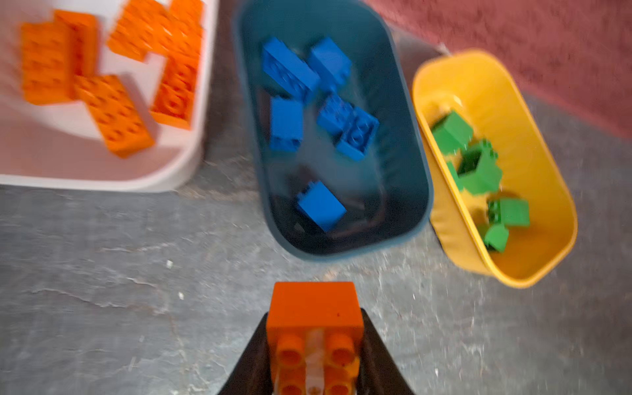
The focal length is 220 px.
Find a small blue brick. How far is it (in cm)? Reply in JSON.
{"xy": [288, 70], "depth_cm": 24.1}
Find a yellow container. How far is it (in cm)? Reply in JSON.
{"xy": [466, 83], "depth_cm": 30.6}
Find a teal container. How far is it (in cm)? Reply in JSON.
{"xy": [382, 187], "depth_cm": 27.1}
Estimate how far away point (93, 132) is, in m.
0.206
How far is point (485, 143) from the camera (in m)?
0.291
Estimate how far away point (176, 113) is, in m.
0.210
